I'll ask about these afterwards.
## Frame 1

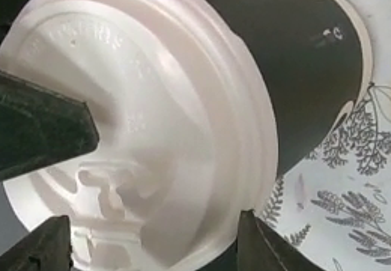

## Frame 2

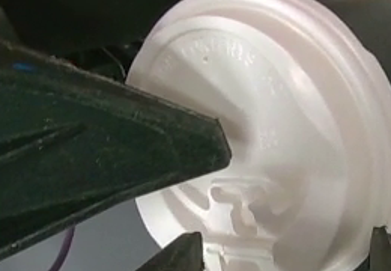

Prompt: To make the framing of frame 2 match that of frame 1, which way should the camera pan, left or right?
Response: Right

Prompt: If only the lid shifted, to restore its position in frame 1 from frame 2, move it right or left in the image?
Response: Left

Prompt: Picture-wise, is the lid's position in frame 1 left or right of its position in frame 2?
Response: Left

